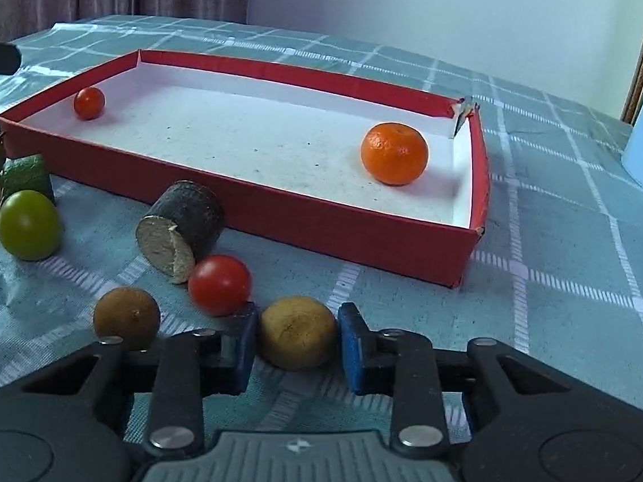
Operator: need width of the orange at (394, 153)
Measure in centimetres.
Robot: 4.4
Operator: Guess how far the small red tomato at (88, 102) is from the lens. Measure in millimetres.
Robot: 305
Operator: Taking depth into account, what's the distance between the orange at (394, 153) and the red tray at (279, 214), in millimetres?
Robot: 96
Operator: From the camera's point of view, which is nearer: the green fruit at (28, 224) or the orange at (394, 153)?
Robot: green fruit
